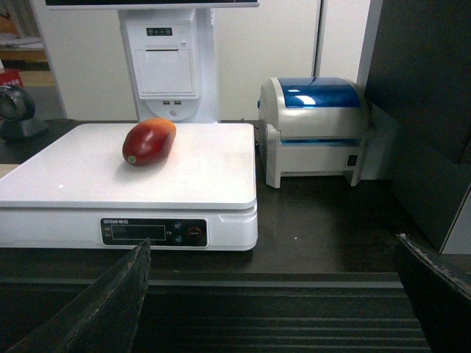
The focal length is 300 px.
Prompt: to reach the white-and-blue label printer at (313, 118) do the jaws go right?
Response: yes

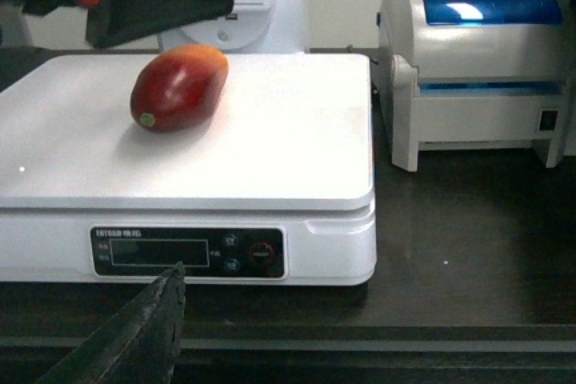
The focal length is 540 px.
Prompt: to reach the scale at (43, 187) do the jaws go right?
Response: no

